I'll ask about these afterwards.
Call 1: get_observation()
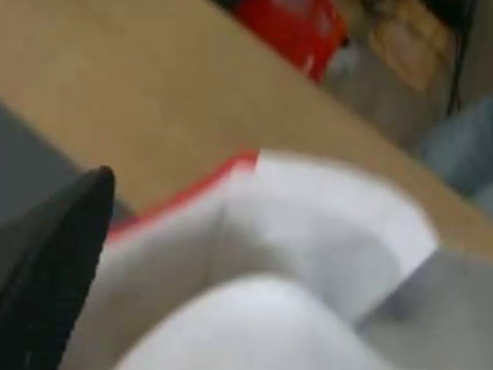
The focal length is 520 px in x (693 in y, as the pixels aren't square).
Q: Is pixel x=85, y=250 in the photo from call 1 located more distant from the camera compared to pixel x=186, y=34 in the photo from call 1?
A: No.
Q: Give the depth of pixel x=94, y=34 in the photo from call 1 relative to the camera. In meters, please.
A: 0.610 metres.
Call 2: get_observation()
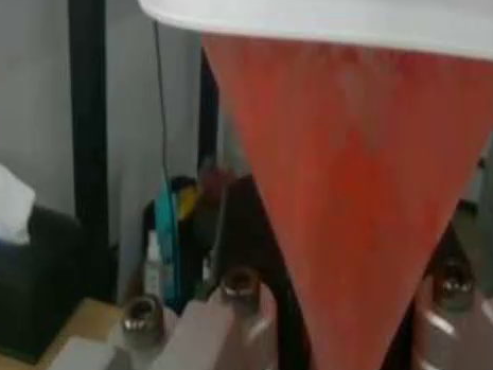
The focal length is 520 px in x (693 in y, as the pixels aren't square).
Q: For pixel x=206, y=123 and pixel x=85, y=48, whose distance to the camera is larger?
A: Pixel x=206, y=123.
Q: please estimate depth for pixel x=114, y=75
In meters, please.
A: 0.936 metres.
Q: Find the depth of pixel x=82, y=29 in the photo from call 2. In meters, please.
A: 0.782 metres.
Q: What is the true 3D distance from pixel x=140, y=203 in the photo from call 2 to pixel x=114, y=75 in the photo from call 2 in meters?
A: 0.246 metres.
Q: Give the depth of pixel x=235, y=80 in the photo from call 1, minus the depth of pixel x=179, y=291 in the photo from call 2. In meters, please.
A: -0.444 metres.
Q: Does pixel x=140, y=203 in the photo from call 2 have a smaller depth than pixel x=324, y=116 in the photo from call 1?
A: No.
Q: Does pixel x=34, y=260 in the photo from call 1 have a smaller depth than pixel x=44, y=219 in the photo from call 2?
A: Yes.
